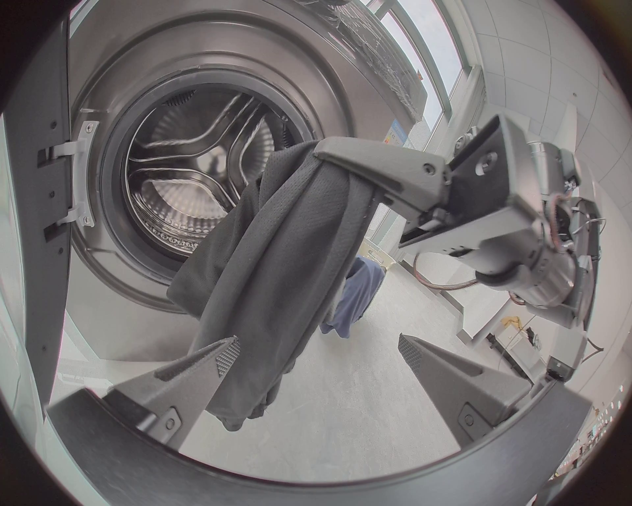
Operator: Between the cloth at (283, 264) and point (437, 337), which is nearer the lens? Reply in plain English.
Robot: Looks like the cloth at (283, 264).
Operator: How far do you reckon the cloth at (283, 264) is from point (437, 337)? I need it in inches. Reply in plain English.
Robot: The distance is about 59.8 inches.
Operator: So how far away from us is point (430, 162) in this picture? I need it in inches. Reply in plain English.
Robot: 2.7 inches from the camera.
